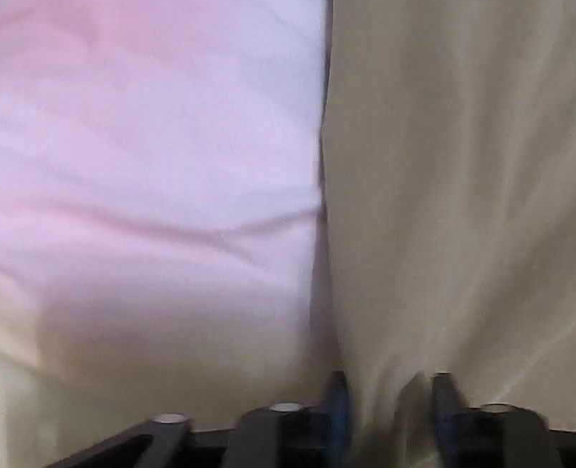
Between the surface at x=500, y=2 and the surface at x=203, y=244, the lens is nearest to the surface at x=203, y=244.
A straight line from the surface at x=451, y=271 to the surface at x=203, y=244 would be 10 cm long.
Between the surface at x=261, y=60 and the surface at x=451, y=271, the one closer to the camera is the surface at x=451, y=271.
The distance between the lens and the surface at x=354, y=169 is 22 cm.
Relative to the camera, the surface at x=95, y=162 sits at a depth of 23 cm.
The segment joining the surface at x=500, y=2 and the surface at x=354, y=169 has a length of 15 cm.
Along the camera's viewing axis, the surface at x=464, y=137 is 22 cm out.
